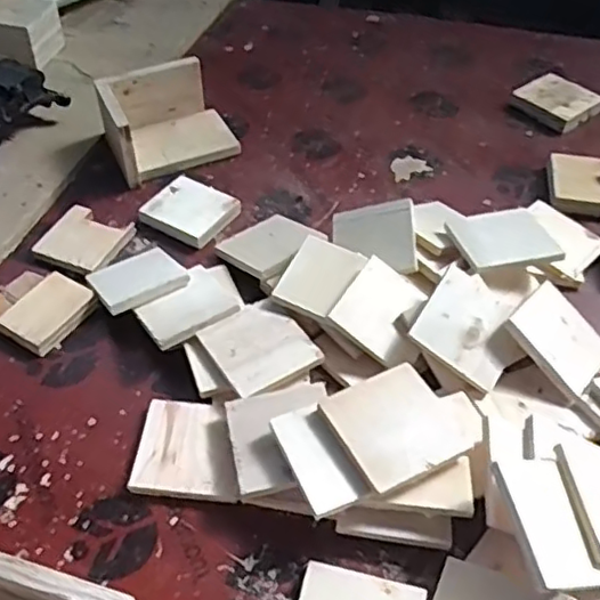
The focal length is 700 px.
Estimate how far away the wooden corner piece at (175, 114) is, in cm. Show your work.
Edge pixels: (109, 146), (218, 113)
Physical size: about 14.9 cm
Size in the image = sqrt((218 - 109)^2 + (146 - 113)^2) = 114 px
Distance from the camera = focal length * physical size / size in the image = 700 * 14.9 / 114 = 91.5 cm
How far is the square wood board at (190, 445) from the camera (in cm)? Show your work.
Edge pixels: (127, 483), (237, 483)
Physical size: about 9.7 cm
Size in the image = 237 - 127 = 110 px
Distance from the camera = focal length * physical size / size in the image = 700 * 9.7 / 110 = 61.7 cm
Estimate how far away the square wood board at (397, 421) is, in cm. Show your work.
Edge pixels: (369, 378), (429, 475)
Physical size: about 9.2 cm
Size in the image = sqrt((429 - 369)^2 + (475 - 378)^2) = 114 px
Distance from the camera = focal length * physical size / size in the image = 700 * 9.2 / 114 = 56.5 cm
